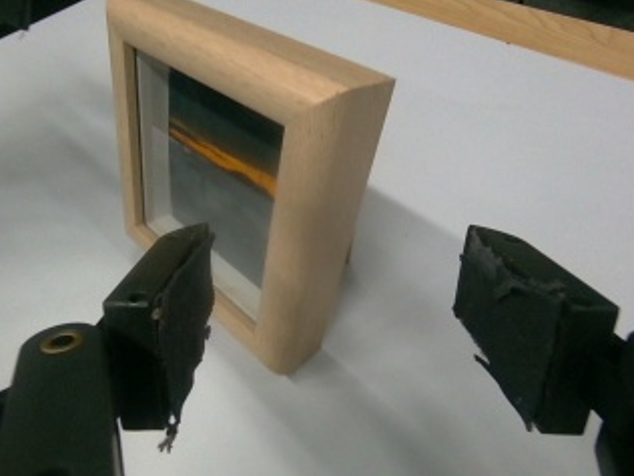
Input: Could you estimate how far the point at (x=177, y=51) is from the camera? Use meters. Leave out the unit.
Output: 0.140
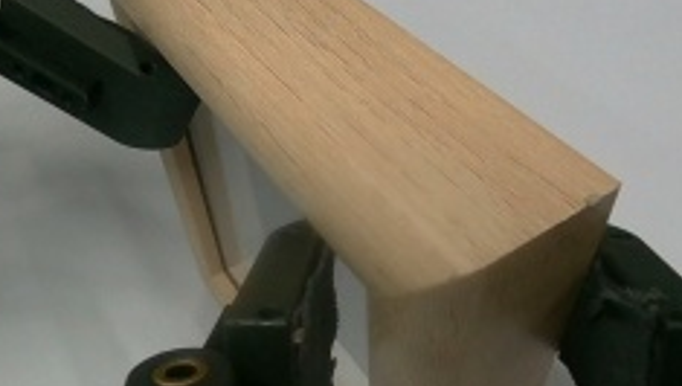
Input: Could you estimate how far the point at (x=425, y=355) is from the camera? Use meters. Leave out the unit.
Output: 0.075
